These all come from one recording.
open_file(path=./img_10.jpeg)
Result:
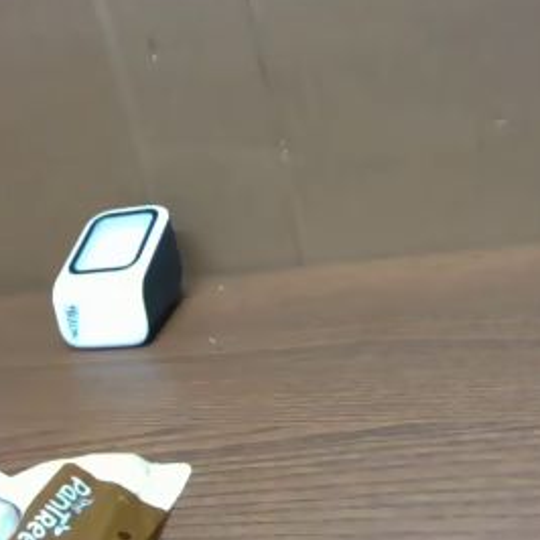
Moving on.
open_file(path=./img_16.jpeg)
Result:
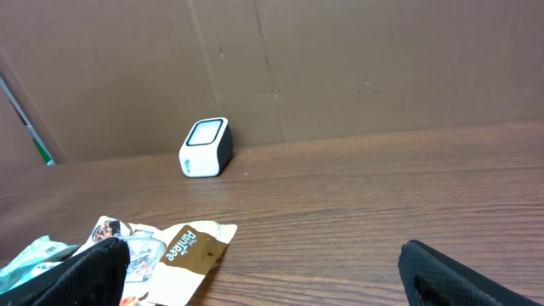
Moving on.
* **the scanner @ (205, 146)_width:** 4.4in
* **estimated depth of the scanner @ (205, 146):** 22.3in
